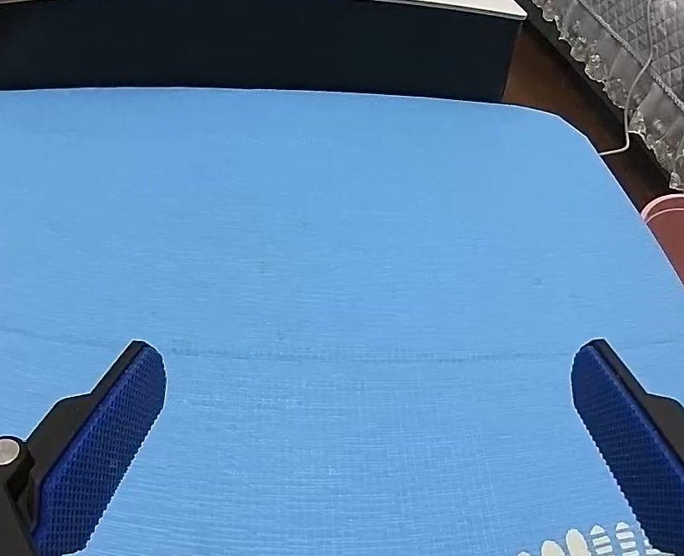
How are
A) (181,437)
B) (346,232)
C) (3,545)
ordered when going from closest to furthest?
(3,545) < (181,437) < (346,232)

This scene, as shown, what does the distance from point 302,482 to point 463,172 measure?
27.5cm

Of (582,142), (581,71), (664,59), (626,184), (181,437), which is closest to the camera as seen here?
(181,437)

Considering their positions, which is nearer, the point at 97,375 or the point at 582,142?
the point at 97,375

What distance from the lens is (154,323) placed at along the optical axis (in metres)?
0.28

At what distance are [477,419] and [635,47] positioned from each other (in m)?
1.05

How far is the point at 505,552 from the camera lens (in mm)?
204

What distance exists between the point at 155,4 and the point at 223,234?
0.24 m

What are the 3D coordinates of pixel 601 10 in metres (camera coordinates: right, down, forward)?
(0.651, -0.652, 1.036)

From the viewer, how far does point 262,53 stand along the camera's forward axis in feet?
1.44

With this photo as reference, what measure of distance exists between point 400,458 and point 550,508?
79 millimetres

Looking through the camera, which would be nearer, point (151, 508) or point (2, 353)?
point (151, 508)

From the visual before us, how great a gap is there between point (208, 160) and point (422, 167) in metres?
0.17

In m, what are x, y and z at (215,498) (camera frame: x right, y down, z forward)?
(-0.058, 0.102, 0.215)

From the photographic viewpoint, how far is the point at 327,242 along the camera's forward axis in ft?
1.09

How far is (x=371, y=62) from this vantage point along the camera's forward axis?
1.475ft

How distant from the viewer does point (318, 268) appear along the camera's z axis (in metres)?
0.32

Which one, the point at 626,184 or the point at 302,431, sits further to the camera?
the point at 626,184

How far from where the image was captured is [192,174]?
36.8 centimetres

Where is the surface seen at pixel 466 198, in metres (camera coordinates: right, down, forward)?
(0.094, -0.059, 0.376)

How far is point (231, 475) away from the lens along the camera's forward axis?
0.22m

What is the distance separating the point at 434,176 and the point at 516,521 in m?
0.27

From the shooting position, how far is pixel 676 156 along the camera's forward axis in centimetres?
82.8
